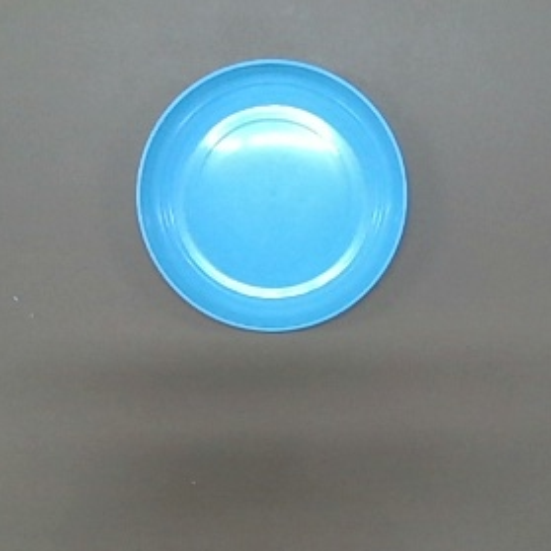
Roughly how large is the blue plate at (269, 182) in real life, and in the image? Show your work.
Physical size ≈ 19.7 cm
Edge pixels: (271, 60), (271, 330)
Size in pixels = 330 - 60 = 270 px
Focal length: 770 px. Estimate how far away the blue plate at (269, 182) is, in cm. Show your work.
Distance from the camera = focal length · physical size / size in pixels = 770 · 19.7 / 270 = 56.2 cm
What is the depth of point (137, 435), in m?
0.61
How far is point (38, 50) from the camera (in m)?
0.57
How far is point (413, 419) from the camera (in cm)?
60.4
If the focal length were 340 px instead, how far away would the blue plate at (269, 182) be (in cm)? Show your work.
Distance from the camera = focal length · physical size / size in pixels = 340 · 19.7 / 270 = 24.8 cm
